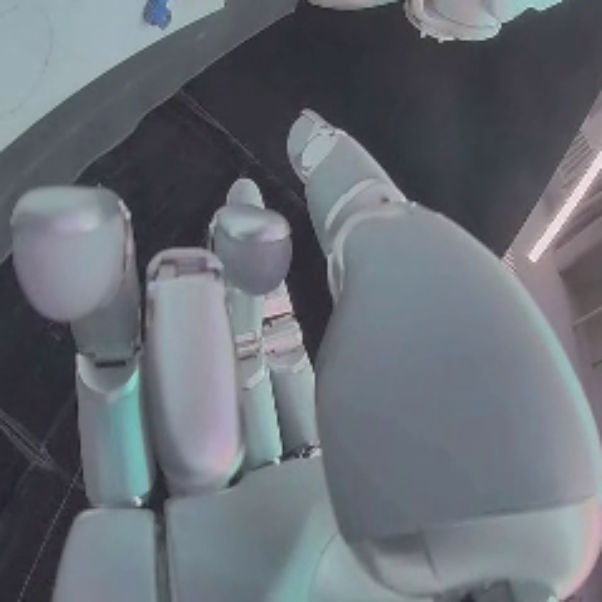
How far away does the spot at pixel (502, 190) sit from the point where this was shot? Reply in plain English.
I'd estimate 106.9 centimetres.
Camera distance of the spot at pixel (86, 1)? Reply in plain English.
Around 17.5 centimetres.
Say how far the spot at pixel (86, 1) is from the spot at pixel (86, 11). Reply in plain English.
Roughly 0.7 centimetres in a straight line.
